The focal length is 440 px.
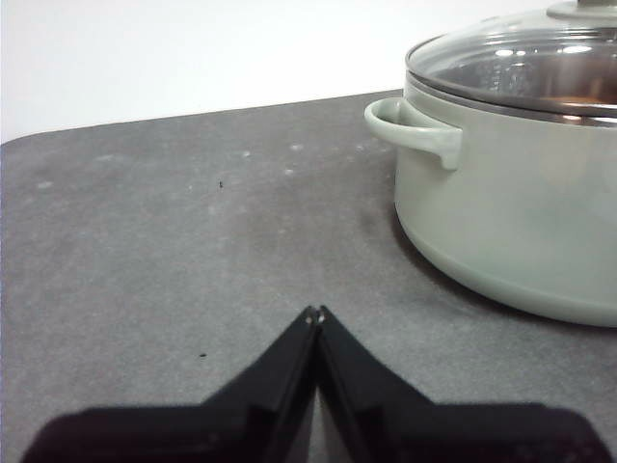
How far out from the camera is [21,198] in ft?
1.619

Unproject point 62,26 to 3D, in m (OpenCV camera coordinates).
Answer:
(-0.354, -0.288, 0.612)

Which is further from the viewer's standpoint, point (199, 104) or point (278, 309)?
point (199, 104)

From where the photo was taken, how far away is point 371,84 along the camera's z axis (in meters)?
0.758

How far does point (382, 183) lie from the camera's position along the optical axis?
0.458m

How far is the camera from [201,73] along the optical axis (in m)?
0.691

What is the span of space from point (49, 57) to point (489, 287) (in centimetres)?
66.9

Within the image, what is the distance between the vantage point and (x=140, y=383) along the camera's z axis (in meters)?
0.266

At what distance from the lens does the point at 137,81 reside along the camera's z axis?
2.207ft

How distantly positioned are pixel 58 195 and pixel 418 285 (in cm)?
41.1

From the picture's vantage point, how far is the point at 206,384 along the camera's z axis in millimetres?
262

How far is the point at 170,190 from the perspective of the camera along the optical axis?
19.08 inches

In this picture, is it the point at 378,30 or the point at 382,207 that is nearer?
the point at 382,207

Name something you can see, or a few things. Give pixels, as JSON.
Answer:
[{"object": "lid", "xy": [521, 68]}]

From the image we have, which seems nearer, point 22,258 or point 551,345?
point 551,345

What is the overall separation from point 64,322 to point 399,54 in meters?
0.643

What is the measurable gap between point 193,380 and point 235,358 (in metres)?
0.028

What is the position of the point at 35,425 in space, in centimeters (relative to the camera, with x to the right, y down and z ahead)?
(-15.8, 10.9, 24.6)
